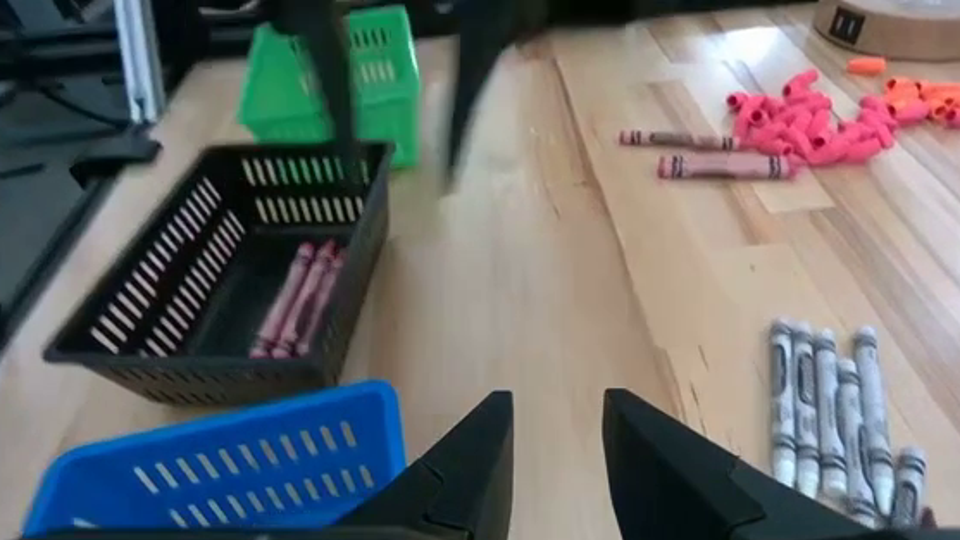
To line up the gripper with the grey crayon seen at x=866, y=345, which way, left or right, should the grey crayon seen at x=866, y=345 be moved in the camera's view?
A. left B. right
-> A. left
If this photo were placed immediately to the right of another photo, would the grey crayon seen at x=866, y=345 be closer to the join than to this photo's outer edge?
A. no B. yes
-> A. no
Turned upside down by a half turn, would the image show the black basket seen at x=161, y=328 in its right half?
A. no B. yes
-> B. yes
